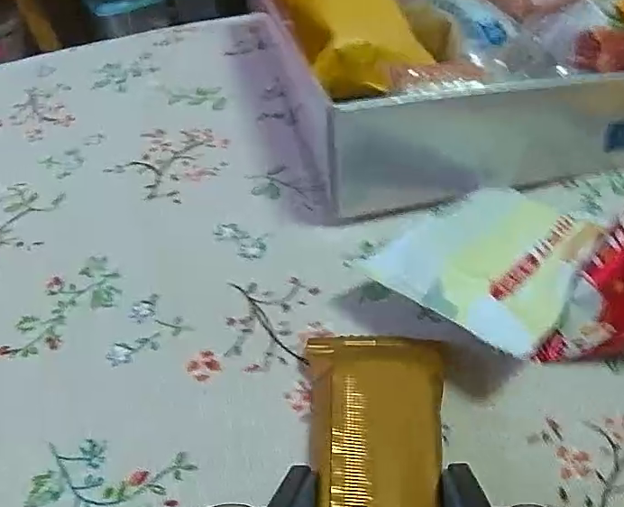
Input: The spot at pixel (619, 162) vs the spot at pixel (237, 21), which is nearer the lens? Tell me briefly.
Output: Looks like the spot at pixel (619, 162).
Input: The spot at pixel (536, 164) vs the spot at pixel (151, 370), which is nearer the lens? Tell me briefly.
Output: Looks like the spot at pixel (151, 370).
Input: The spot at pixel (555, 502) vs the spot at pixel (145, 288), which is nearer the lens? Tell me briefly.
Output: Looks like the spot at pixel (555, 502).
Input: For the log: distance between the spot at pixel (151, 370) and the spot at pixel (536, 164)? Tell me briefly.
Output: ~15.6 cm
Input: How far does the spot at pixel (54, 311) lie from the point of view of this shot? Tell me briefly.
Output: Its depth is about 22.2 cm.
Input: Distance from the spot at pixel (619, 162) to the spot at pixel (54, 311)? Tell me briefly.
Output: 22.3 cm or so.
